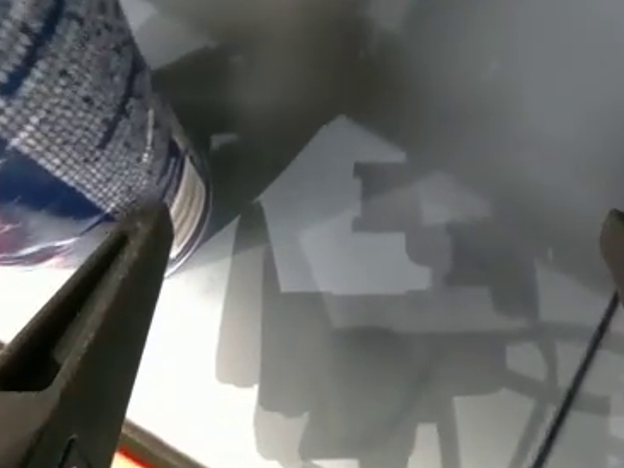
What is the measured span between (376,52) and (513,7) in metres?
0.063

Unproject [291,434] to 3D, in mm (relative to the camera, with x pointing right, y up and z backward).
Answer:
(-6, -67, -185)

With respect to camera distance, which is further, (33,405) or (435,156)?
(435,156)

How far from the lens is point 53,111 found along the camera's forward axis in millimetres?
90

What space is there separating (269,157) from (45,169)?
119 mm

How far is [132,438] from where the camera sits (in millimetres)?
186

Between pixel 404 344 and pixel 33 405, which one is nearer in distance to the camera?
pixel 33 405

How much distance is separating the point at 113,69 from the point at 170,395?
12.2 cm

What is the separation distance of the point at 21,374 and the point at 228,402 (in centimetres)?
11.3

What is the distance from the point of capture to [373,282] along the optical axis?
0.656 feet

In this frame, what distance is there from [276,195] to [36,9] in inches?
5.24

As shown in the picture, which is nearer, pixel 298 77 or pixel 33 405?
pixel 33 405

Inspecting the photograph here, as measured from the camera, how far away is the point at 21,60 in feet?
0.261

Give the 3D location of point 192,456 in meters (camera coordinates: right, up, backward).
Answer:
(-0.039, -0.073, -0.185)

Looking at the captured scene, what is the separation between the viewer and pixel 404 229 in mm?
205

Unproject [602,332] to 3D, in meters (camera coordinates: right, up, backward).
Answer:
(0.107, -0.036, -0.197)

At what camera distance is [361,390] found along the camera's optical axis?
0.190m

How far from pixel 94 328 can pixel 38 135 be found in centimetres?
3.2

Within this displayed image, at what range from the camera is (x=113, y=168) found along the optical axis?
0.113m

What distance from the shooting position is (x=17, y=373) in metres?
0.081

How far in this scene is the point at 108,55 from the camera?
0.097 m
